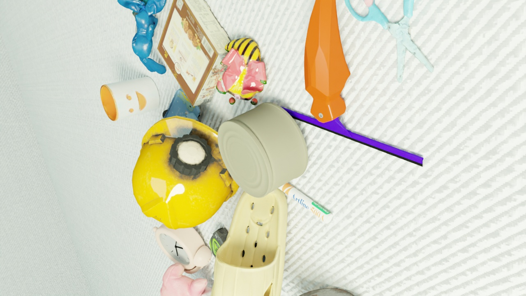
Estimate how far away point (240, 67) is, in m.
0.554
